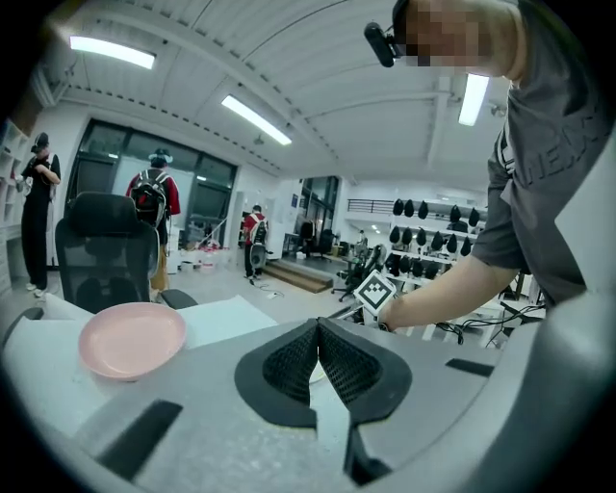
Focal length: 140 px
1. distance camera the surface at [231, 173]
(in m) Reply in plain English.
It's roughly 3.23m from the lens.
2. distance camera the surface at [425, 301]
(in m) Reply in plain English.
It's roughly 0.25m from the lens.
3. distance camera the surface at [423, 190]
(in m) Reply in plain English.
It's roughly 4.68m from the lens.
